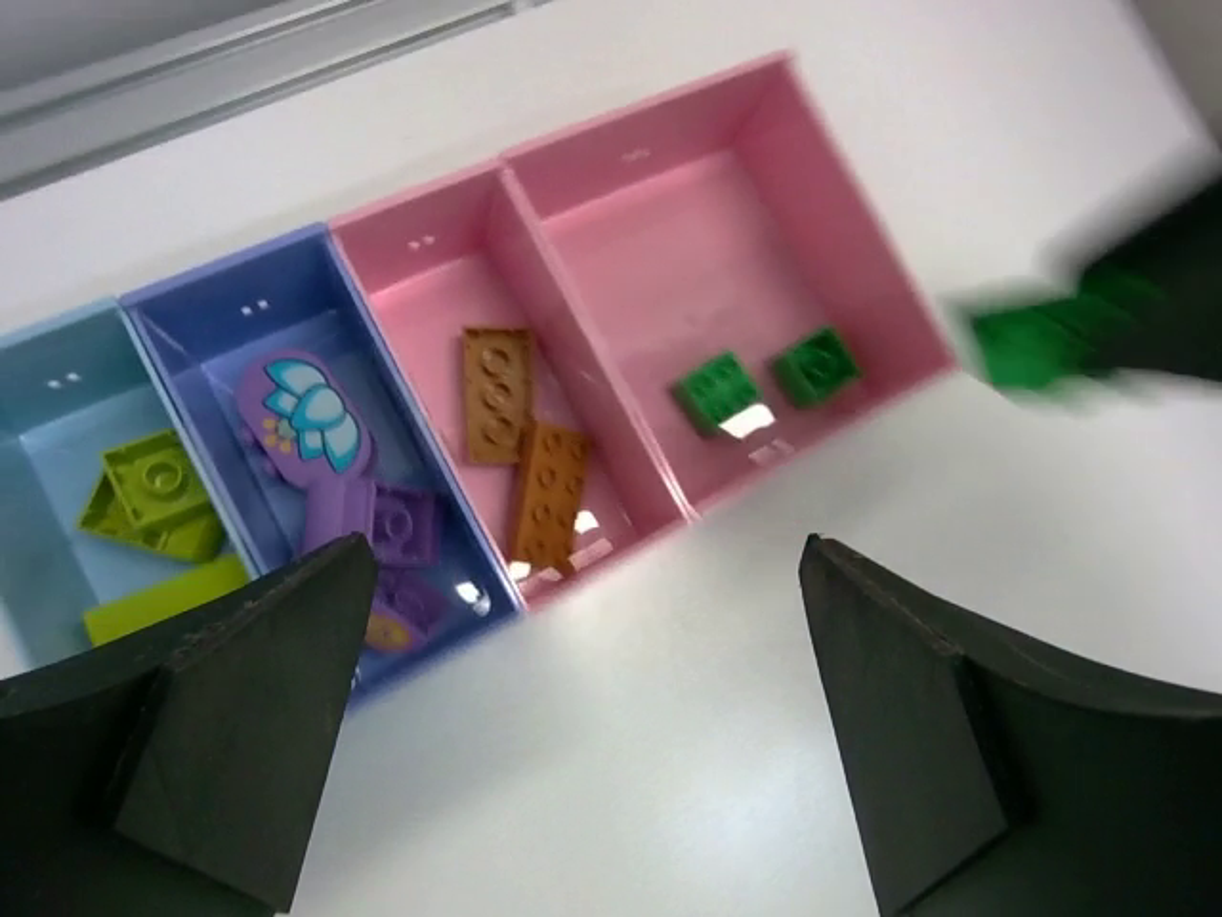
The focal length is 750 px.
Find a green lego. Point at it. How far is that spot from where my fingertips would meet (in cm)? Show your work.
Where the fingertips would meet: pixel (584, 552), depth ≈ 14.9 cm
Green lego: pixel (816, 367), depth ≈ 38.2 cm
Forward = object depth − fingertip depth = 38.2 − 14.9 = 23.3 cm
Right of the fingertips ≈ 10.8 cm
Down from the fingertips ≈ -6.5 cm
Total distance = √(forward² + right² + down²) = √(23.3² + 10.8² + (-6.5)²) = 26.5 cm
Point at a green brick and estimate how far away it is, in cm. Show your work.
Position in the image: (155, 478)
Edge pixels: (136, 442), (175, 523)
Size in pixels = √((175 − 136)² + (523 − 442)²) = 90 px
True size ≈ 3.4 cm
Depth = focal length × true size / size in pixels = 750 × 3.4 / 90 = 28.3 cm
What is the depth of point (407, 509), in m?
0.31
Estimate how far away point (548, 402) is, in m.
0.36
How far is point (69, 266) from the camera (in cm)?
32.1
